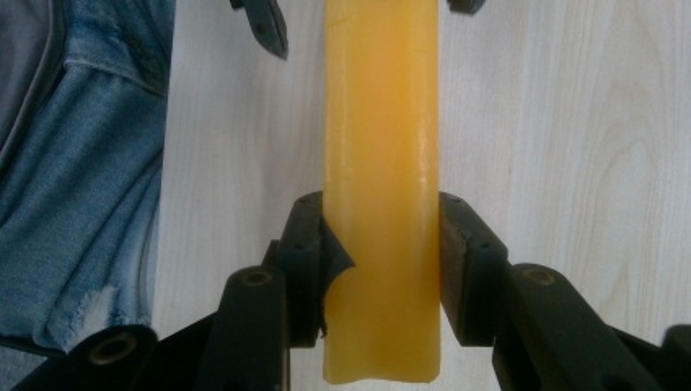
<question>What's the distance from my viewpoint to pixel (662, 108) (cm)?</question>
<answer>19.7 cm</answer>
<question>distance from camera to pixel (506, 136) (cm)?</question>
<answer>19.6 cm</answer>
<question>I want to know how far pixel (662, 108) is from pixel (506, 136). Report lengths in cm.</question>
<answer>9.0 cm</answer>
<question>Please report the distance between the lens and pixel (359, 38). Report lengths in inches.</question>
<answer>3.4 in</answer>
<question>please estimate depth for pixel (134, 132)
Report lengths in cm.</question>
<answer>19.5 cm</answer>
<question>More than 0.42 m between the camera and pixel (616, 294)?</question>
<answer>no</answer>
